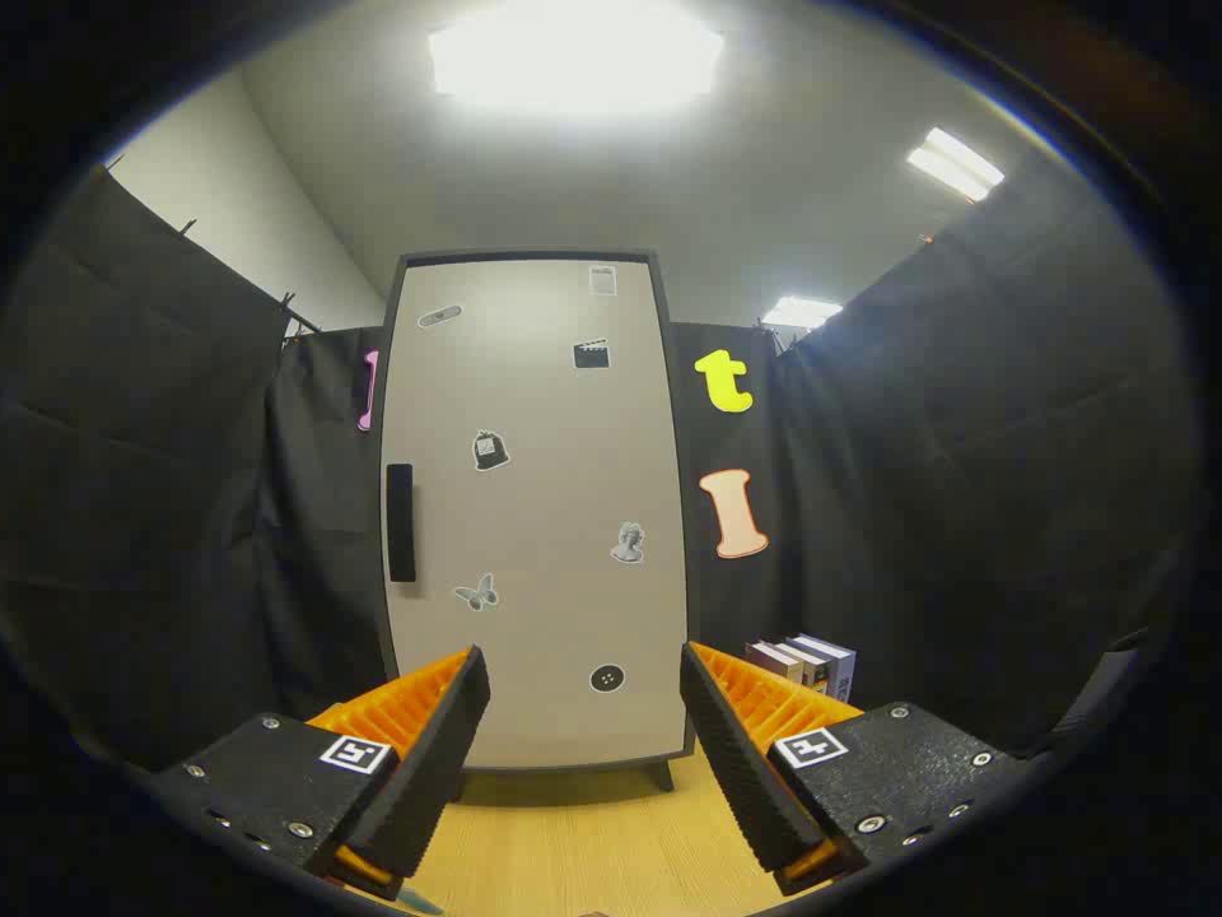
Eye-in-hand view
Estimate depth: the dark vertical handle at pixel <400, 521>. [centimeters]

The depth is 41.6 cm.

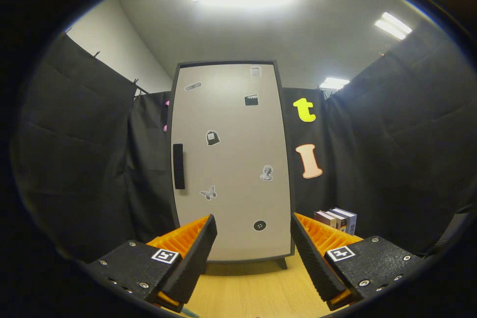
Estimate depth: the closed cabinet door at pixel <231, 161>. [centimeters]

The depth is 45.1 cm.

